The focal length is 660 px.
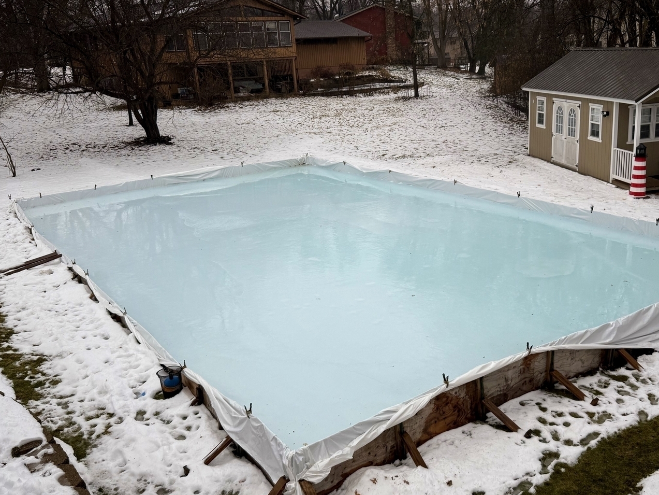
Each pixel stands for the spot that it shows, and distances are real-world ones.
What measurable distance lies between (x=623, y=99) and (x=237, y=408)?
11118 millimetres

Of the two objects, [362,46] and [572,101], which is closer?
[572,101]

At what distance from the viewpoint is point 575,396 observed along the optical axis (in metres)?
6.49

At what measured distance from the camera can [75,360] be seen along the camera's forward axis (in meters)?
7.73

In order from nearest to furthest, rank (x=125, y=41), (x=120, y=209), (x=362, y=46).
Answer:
1. (x=120, y=209)
2. (x=125, y=41)
3. (x=362, y=46)

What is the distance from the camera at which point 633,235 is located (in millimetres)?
11477

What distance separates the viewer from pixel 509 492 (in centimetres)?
521

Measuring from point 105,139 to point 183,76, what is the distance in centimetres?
1025

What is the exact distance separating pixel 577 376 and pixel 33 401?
225 inches

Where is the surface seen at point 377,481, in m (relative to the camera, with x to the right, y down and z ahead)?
(0.39, 1.92, 5.38)

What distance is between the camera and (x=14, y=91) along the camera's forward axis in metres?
23.7

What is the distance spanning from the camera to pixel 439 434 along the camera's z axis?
6.08m

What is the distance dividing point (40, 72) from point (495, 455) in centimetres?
1889

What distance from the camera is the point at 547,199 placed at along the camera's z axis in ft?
43.2

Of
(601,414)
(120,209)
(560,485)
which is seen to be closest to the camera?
(560,485)

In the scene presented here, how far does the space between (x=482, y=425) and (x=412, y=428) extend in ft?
2.69

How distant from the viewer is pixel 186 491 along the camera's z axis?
17.9 feet

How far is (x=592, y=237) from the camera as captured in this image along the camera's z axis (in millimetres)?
11786

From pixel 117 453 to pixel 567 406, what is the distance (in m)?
4.27

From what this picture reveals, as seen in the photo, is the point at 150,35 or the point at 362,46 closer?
the point at 150,35

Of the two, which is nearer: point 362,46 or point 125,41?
point 125,41

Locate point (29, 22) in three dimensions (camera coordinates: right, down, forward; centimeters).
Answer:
(-826, -622, 1892)

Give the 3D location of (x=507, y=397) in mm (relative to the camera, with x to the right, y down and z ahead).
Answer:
(1792, 1514, 6553)
